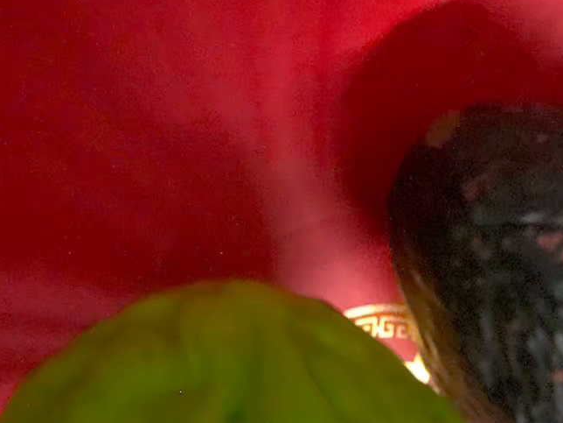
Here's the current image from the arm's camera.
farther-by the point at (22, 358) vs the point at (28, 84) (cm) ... 3.0
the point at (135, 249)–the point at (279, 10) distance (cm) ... 5.0
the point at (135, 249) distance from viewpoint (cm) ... 11.2
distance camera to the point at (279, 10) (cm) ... 9.4
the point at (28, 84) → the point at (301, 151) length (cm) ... 5.7
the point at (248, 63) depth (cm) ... 10.0
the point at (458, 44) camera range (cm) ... 11.3
